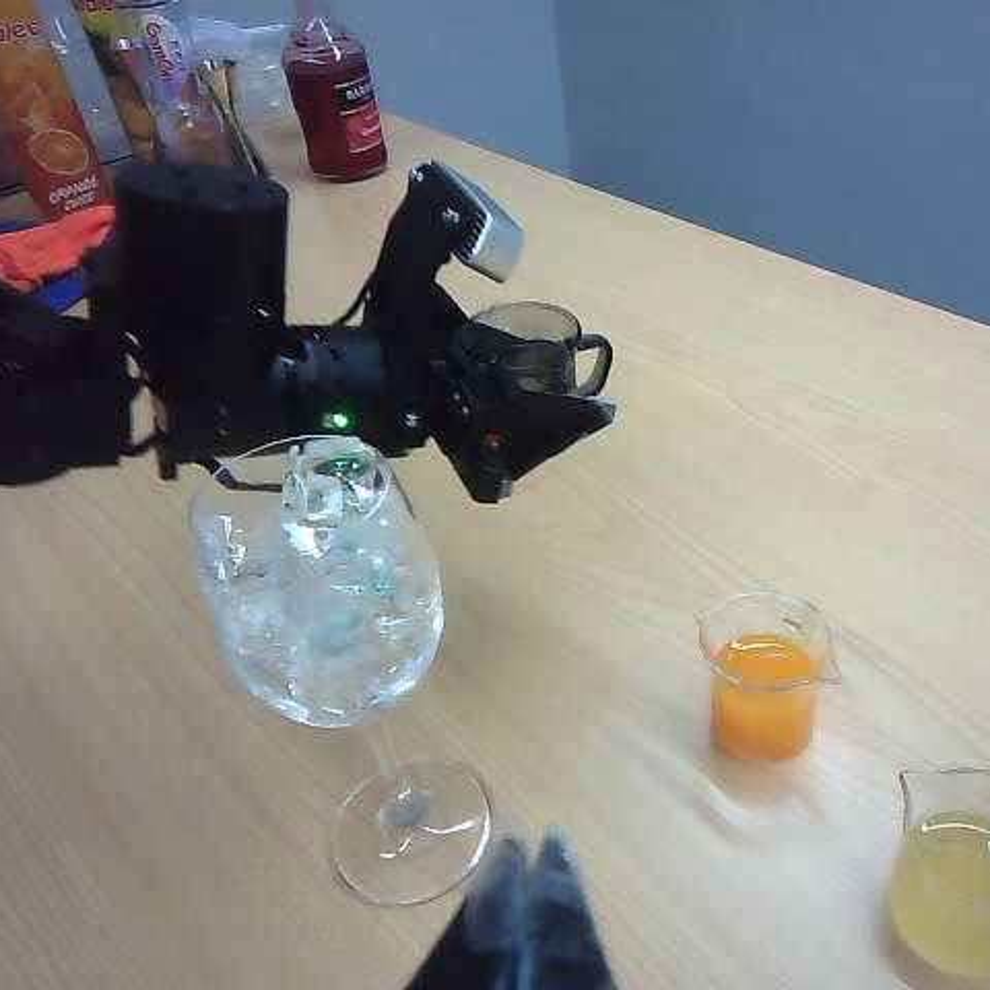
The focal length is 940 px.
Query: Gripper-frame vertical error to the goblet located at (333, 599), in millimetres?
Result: 109 millimetres down.
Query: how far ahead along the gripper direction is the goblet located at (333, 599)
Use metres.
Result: 0.180 metres.
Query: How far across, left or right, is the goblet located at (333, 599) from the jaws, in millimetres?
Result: 90 millimetres to the left.
